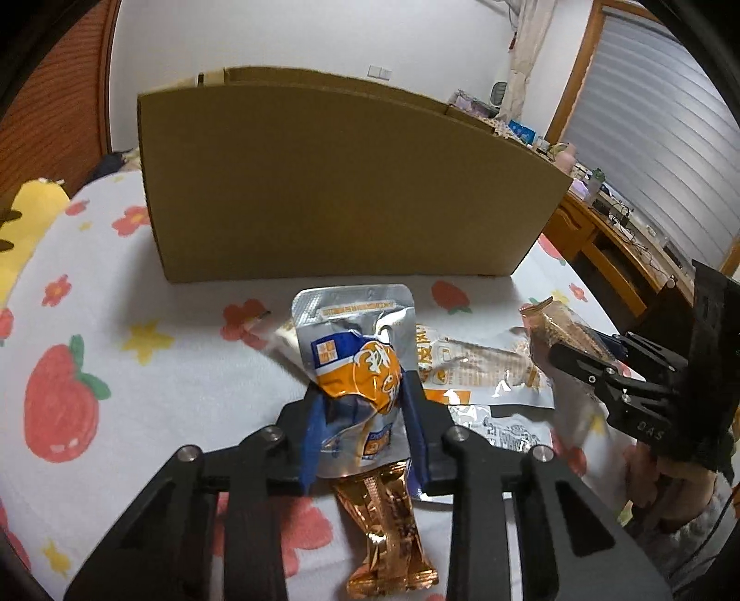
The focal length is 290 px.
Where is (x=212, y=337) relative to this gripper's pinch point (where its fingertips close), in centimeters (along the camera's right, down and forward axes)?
(-8.7, -1.7, 1.2)

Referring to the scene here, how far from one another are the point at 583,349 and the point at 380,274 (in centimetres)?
16.3

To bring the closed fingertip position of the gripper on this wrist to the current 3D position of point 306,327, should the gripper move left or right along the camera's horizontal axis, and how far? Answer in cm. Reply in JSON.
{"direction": "left", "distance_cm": 2.3}

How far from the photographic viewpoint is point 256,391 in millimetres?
130

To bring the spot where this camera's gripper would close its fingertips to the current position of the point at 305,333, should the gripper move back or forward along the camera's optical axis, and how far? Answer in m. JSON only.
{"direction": "back", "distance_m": 0.026}

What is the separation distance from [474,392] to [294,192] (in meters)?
0.149

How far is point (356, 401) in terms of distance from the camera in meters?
0.101

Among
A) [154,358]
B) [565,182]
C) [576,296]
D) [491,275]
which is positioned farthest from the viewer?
[576,296]

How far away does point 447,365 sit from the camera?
153mm

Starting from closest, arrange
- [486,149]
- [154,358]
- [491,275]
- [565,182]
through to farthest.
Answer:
[154,358], [486,149], [565,182], [491,275]

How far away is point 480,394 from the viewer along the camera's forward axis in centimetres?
15.2

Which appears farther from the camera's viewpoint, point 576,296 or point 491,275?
point 576,296

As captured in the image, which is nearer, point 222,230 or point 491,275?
point 222,230

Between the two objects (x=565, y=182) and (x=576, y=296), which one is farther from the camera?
(x=576, y=296)

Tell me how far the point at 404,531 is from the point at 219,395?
0.344 ft

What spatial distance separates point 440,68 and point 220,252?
2327 mm

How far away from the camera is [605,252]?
3.214ft

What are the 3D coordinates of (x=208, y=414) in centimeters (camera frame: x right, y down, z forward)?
(-7.7, 5.2, 11.4)

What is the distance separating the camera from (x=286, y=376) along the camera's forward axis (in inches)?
5.54

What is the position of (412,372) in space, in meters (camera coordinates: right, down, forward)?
(0.019, 0.028, 0.116)

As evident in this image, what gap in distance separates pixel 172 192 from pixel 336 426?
0.136 metres

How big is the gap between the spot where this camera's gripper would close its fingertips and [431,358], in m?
0.040

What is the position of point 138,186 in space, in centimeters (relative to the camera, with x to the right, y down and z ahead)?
(-26.0, -13.7, 22.2)

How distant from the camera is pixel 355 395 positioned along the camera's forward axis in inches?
3.98

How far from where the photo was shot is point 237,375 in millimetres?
132

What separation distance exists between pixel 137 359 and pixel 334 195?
0.474 ft

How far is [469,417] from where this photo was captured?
141 mm
